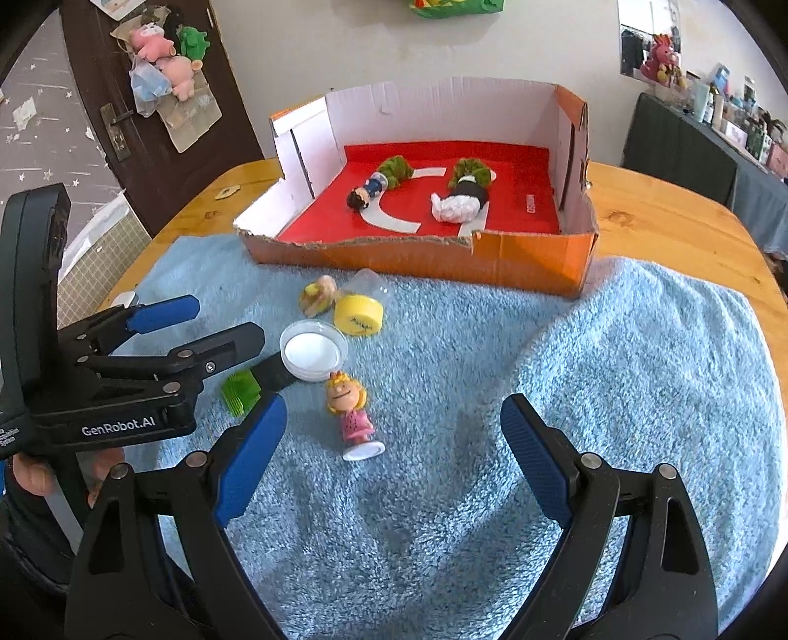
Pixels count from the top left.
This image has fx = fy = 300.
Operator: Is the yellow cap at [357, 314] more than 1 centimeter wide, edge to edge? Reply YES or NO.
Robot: YES
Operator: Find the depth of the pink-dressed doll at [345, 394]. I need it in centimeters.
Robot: 15.0 centimeters
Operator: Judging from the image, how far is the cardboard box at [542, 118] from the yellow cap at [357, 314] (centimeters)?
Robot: 28.3 centimeters
